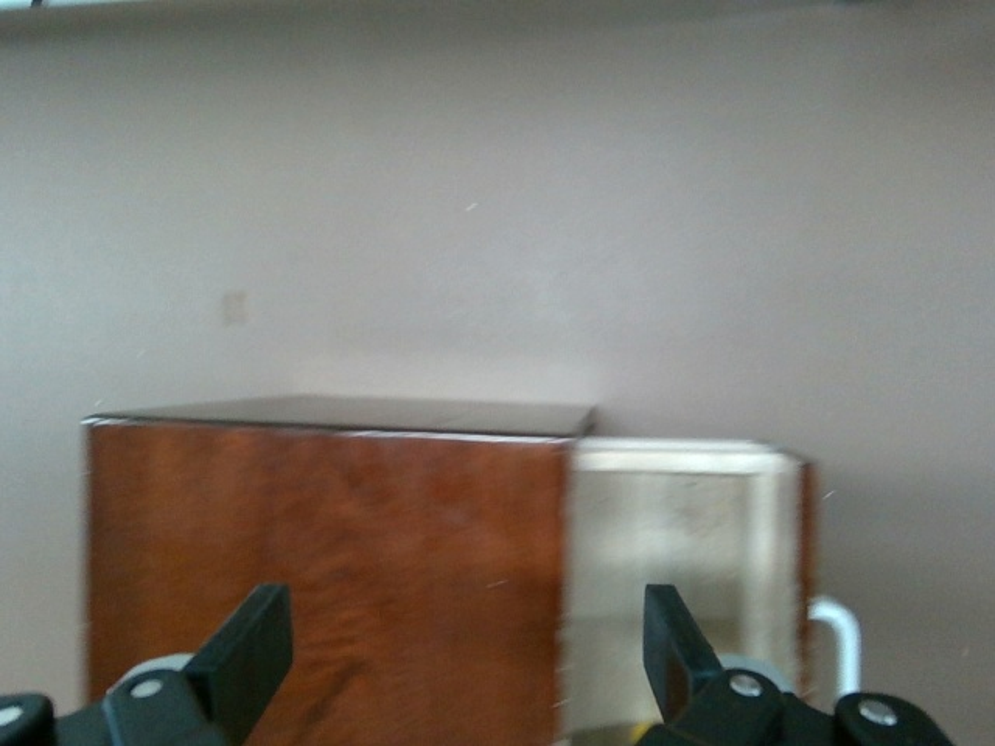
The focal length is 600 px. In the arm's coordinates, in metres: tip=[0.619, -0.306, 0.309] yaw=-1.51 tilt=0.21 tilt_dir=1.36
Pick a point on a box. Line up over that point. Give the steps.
Box: at (327, 561)
Spot straight below the gripper: (529, 507)
Gap right in the picture ~ -0.101 m
Gap up in the picture ~ -0.029 m
Picture right, in the arm's axes = (cos(yaw), sin(yaw)) = (cos(-1.51), sin(-1.51)) = (0.061, -0.998)
Picture up, in the arm's axes = (-sin(yaw), cos(yaw)) = (0.998, 0.061)
Move = gap right * picture right + gap up * picture up = -0.101 * (0.061, -0.998) + (-0.029) * (0.998, 0.061) = (-0.035, 0.099) m
Goal = tip + move = (0.619, -0.306) + (-0.035, 0.099) = (0.584, -0.207) m
Distance to move = sqrt((-0.035)**2 + 0.099**2) = 0.105 m
Lined up before the move (within 0.02 m)? 0.105 >= 0.02, so no
